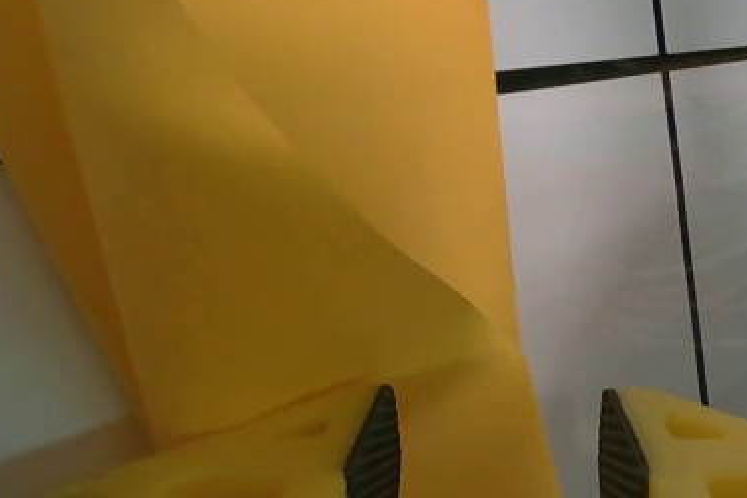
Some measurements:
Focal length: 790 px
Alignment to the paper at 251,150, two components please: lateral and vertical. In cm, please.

Translate 2.7 cm to the left and 3.2 cm up.

